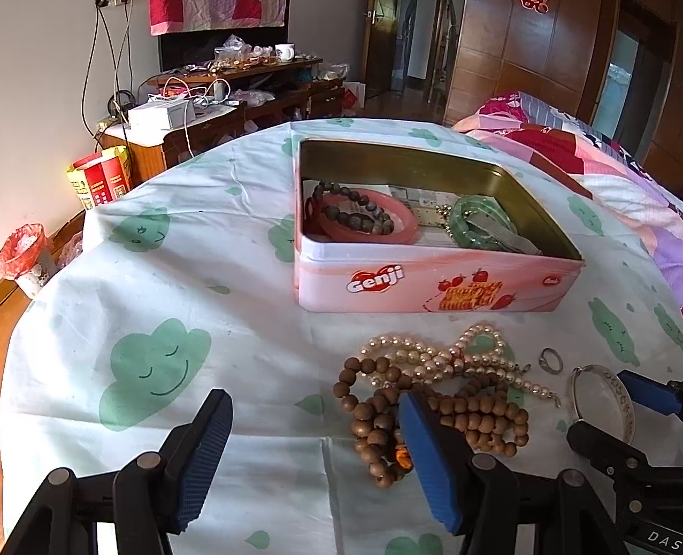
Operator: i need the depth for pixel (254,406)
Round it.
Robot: Pixel (254,406) has a depth from the camera of 13 centimeters.
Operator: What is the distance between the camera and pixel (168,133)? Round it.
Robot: The camera sees pixel (168,133) at a depth of 92 centimeters.
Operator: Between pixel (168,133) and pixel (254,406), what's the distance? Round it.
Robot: The distance of pixel (168,133) from pixel (254,406) is about 109 centimeters.
